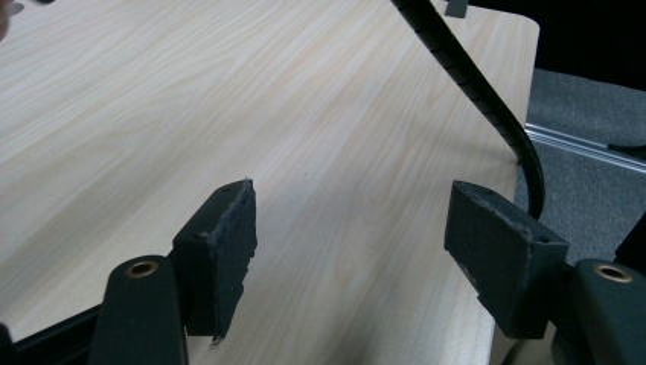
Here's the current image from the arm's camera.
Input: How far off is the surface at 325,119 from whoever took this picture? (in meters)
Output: around 0.234 meters
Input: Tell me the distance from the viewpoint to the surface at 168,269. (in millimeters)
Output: around 66 millimeters
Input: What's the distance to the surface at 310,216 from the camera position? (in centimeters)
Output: around 18.1 centimeters
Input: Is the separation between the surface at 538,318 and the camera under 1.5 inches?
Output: no
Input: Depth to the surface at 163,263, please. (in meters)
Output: around 0.067 meters
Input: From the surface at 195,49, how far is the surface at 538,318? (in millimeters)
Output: around 313 millimeters
